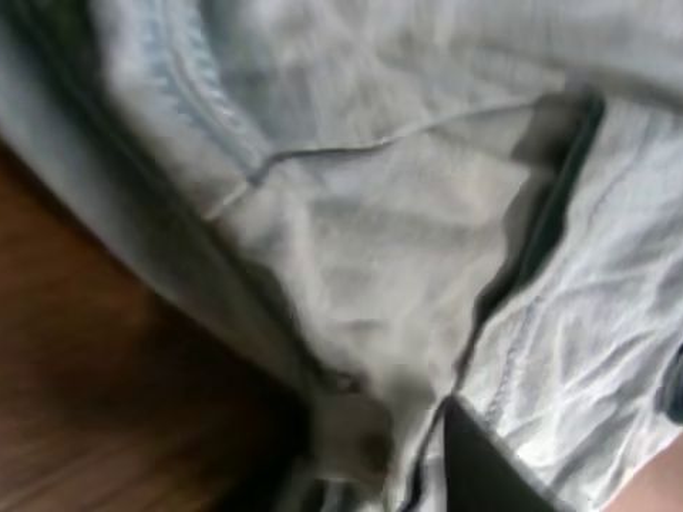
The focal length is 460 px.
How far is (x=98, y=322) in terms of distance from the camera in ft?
0.24

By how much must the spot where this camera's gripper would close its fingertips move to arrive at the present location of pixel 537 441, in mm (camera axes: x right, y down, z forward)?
(43, 15, 22)

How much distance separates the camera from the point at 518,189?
98 millimetres

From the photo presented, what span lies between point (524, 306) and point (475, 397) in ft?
0.08

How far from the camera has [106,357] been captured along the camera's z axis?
0.246 feet

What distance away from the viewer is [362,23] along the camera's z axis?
0.260 feet

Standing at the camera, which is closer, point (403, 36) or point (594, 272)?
point (403, 36)

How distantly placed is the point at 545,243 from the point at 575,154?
2.1 cm

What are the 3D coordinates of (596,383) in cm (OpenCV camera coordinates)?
(7.2, 3.6, 12.3)

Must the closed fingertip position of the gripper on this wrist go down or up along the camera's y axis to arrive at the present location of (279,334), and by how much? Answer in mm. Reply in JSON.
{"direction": "up", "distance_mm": 20}

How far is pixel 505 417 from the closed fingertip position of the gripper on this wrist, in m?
0.03

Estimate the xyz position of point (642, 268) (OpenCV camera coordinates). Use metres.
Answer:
(0.081, 0.003, 0.117)

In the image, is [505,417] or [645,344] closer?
[505,417]

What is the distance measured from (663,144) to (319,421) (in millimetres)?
100

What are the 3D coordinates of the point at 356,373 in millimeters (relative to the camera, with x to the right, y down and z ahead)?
(3, 22, 88)

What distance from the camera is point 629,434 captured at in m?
0.14

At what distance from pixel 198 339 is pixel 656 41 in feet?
0.40

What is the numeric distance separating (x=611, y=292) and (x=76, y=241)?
11.8cm

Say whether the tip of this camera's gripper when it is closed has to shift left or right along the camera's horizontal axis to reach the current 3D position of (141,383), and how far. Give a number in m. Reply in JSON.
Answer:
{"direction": "left", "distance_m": 0.041}

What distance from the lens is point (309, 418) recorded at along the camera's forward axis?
0.09m

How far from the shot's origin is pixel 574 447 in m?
0.13

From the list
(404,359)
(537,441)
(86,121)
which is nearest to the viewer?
(86,121)

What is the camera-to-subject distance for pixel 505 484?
5.9 centimetres

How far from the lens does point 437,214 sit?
3.53 inches

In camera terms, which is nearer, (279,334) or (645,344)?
(279,334)

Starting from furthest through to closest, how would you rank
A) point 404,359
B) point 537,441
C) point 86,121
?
point 537,441 > point 404,359 > point 86,121

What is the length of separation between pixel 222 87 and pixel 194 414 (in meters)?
0.06
